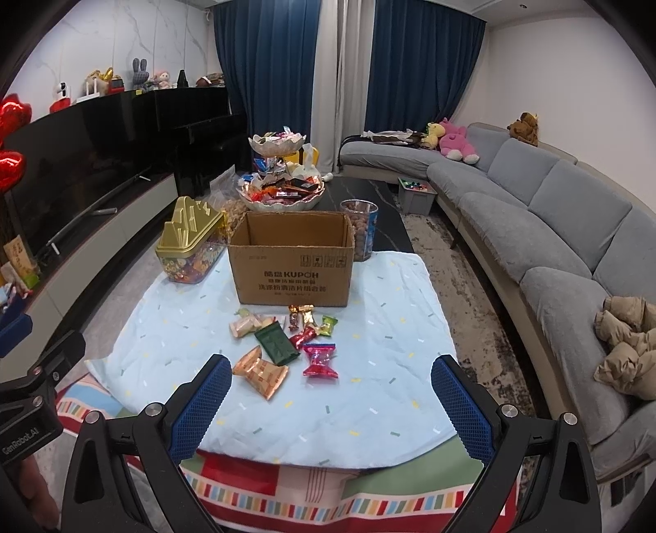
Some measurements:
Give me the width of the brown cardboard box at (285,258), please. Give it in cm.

22.8 centimetres

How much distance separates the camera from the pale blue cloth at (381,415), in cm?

35.1 centimetres

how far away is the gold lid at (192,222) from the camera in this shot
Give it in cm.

53.7 centimetres

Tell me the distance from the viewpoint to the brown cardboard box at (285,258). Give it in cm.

44.4 centimetres

